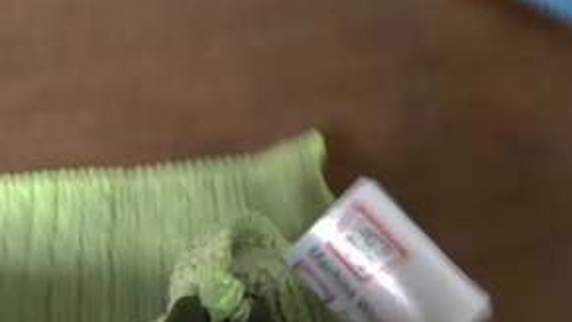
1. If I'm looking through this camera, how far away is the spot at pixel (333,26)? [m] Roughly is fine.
Roughly 0.20 meters.
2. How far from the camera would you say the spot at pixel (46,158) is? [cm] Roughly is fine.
18 centimeters or so.
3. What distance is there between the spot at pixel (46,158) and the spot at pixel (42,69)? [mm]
Looks like 31 millimeters.
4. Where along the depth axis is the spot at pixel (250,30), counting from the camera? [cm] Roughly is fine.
Around 20 centimeters.
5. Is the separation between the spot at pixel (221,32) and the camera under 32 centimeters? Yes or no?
Yes.
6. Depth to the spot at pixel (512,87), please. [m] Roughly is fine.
Looks like 0.19 meters.
